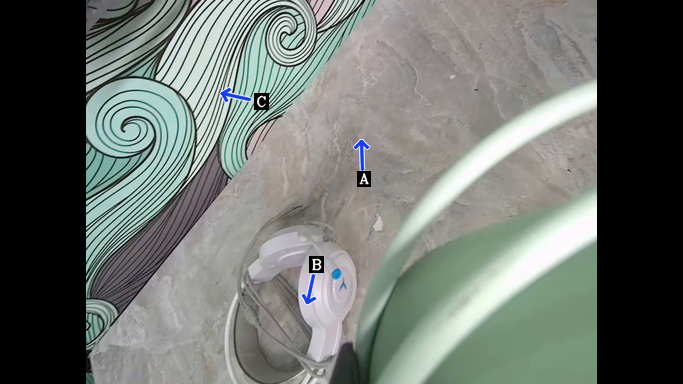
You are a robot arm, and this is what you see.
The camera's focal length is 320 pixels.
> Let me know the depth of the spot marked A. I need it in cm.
53.5 centimeters
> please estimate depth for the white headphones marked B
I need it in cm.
37.8 centimeters
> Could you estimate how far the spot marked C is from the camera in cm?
58.5 centimeters
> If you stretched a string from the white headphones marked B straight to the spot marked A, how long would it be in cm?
26.2 centimeters
